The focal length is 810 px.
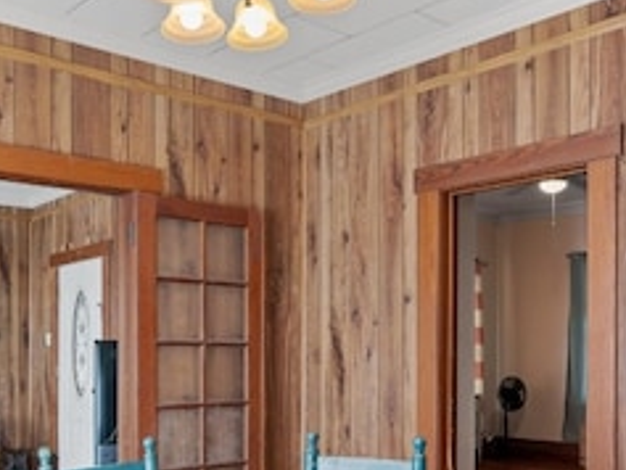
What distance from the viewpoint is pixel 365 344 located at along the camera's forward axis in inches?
179

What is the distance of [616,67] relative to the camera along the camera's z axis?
3.62m

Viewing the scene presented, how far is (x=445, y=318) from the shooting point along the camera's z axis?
421 centimetres

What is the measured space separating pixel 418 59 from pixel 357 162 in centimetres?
65

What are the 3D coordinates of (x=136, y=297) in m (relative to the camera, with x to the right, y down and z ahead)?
(-0.90, 0.33, 4.12)

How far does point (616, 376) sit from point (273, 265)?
2.16 metres

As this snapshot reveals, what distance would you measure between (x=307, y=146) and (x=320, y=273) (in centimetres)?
78

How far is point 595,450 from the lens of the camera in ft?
11.4

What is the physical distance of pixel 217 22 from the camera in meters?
2.45

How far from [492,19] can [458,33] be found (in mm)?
204

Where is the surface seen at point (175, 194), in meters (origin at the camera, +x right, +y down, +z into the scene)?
(-0.74, -0.20, 4.46)

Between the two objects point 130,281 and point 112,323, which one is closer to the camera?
point 130,281

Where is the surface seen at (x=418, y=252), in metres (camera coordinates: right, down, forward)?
(0.56, 0.11, 4.34)

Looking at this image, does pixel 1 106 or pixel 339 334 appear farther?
pixel 339 334

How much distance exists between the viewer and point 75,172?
4023mm

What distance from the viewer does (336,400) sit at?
4.67 metres

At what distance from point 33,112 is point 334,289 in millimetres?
1892

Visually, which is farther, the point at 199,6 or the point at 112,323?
the point at 112,323

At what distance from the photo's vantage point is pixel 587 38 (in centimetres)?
373

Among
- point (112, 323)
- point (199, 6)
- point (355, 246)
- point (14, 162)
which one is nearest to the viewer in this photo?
point (199, 6)

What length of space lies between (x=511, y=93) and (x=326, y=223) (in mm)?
1372

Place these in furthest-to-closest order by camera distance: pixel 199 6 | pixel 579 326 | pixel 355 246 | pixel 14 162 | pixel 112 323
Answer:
pixel 579 326 > pixel 112 323 > pixel 355 246 > pixel 14 162 > pixel 199 6

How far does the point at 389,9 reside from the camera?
400 centimetres
